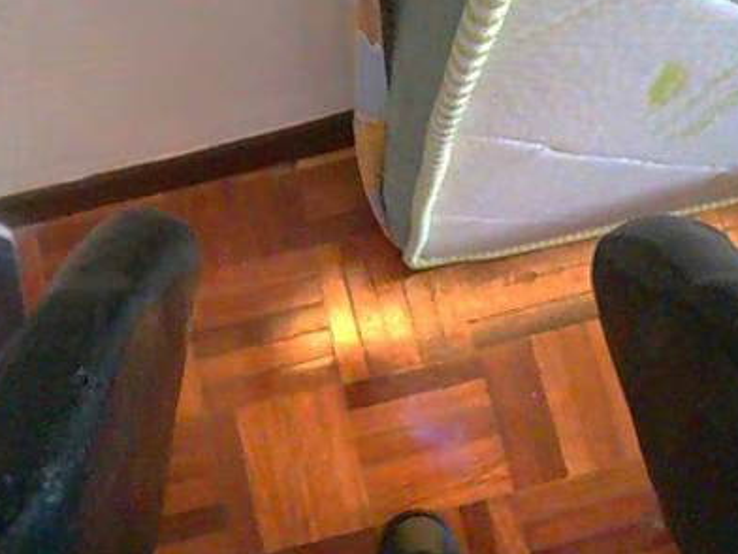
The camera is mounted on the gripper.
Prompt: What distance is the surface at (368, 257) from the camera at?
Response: Roughly 701 mm from the viewpoint.

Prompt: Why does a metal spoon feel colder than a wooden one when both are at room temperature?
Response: Metal conducts heat away from your hand faster than wood does.

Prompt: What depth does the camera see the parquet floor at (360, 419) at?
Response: I'd estimate 692 mm.

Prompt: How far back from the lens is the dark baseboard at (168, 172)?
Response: 647 mm from the camera.

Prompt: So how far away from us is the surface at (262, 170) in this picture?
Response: The surface at (262, 170) sits about 700 mm away.

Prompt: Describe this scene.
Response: The camera looks down at a reddish-brown parquet floor beside a pale wall with a dark baseboard. The corner of a whitish padded object with corded edging, which looks like a mattress, rests near the wall. Two dark gripper fingers reach in from the left and right, and a bright patch of light falls on the floor between them.

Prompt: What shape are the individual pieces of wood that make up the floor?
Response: Long, thin rectangles

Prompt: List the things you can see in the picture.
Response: There is a parquet floor, a pale wall, a dark baseboard, a whitish padded object with corded edging, two dark gripper fingers and a small dark rounded thing at the bottom edge.

